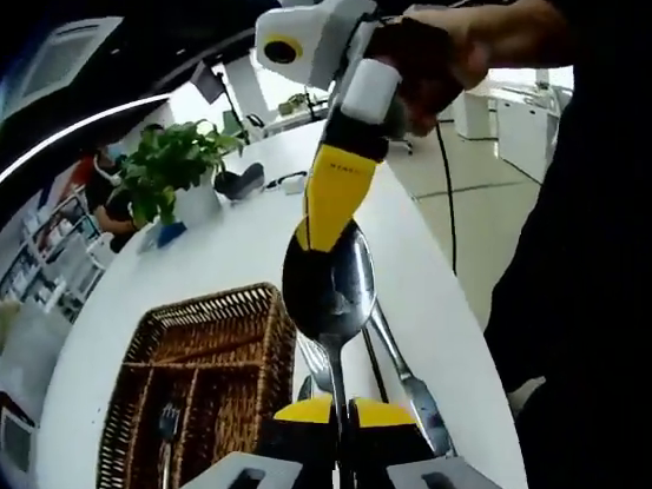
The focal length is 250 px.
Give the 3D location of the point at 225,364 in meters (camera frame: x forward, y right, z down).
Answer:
(0.200, -0.096, 0.108)

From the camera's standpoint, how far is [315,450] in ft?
0.180

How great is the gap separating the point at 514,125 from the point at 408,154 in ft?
4.089

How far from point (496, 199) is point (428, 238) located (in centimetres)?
171.3

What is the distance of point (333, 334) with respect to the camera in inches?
4.30

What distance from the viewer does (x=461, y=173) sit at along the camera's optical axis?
1.962m

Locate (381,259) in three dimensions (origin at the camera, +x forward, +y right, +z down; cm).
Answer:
(32.2, 7.3, 2.0)

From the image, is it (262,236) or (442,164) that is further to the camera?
(442,164)

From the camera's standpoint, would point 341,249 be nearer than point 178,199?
Yes

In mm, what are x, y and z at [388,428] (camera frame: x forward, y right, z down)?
(65, 20, 61)

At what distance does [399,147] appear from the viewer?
2.880 m

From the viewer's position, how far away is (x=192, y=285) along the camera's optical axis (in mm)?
415

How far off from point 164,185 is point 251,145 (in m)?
1.263

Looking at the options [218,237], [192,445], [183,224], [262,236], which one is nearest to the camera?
[192,445]

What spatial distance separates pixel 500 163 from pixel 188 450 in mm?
2841

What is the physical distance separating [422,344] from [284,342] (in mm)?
136

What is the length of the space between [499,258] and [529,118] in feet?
4.631

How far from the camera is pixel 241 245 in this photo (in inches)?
18.46

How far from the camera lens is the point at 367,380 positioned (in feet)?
0.652

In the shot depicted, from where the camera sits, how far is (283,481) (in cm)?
3.9

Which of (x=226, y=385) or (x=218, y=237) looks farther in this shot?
(x=218, y=237)

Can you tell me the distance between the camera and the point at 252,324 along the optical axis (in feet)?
0.944

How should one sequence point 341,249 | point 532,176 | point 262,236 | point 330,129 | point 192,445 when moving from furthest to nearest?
point 532,176 → point 262,236 → point 192,445 → point 341,249 → point 330,129
